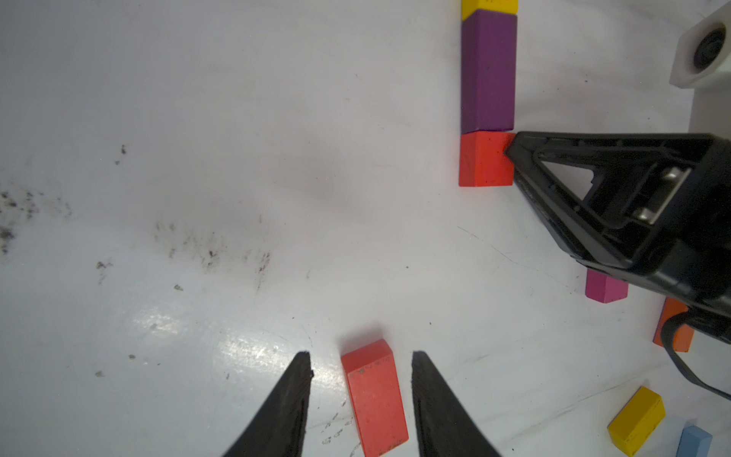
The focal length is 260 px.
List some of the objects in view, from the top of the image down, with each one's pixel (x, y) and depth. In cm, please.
purple block: [489, 51], 14.2 cm
red block: [371, 377], 14.6 cm
yellow block: [633, 426], 24.7 cm

